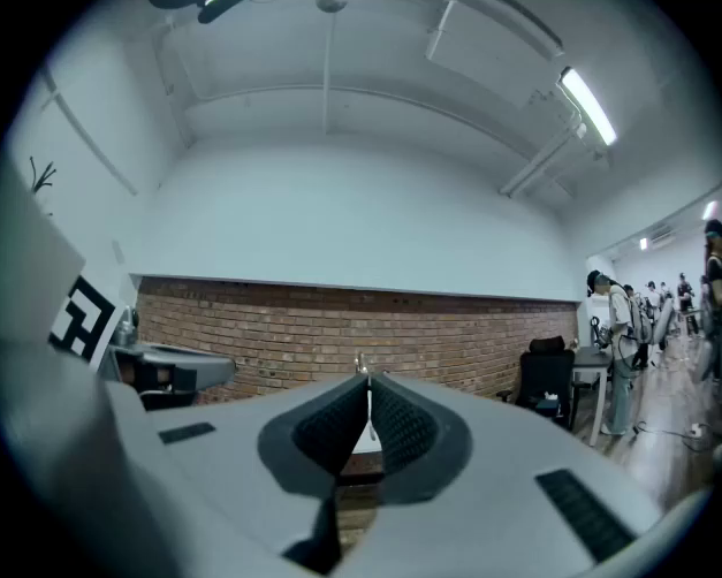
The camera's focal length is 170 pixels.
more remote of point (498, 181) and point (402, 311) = point (498, 181)
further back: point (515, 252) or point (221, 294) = point (515, 252)
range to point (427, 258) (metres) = 1.23
